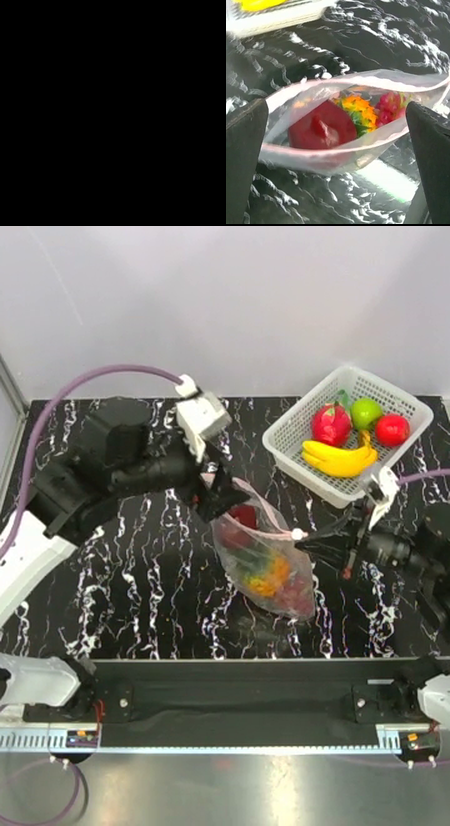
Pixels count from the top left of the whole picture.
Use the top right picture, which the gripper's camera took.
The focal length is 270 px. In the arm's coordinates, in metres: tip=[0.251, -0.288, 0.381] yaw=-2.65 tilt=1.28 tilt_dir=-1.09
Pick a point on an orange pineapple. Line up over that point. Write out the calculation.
Orange pineapple: at (358, 108)
Where the gripper would land: (326, 166)
Error right in the image ≈ 0.047 m
Error up in the image ≈ 0.084 m
Image right, in the arm's axes = (cos(yaw), sin(yaw)) = (cos(-2.65), sin(-2.65)) = (-0.882, -0.472)
Image up, in the arm's axes = (-sin(yaw), cos(yaw)) = (0.472, -0.882)
Move = error right · image right + error up · image up = 0.047 · (-0.882, -0.472) + 0.084 · (0.472, -0.882) = (-0.002, -0.096) m
Target = tip + move = (0.251, -0.288) + (-0.002, -0.096) = (0.249, -0.384) m
Distance to move = √((-0.002)² + (-0.096)²) = 0.096 m
Already lined up (within 0.02 m)? 0.096 ≥ 0.02, so no
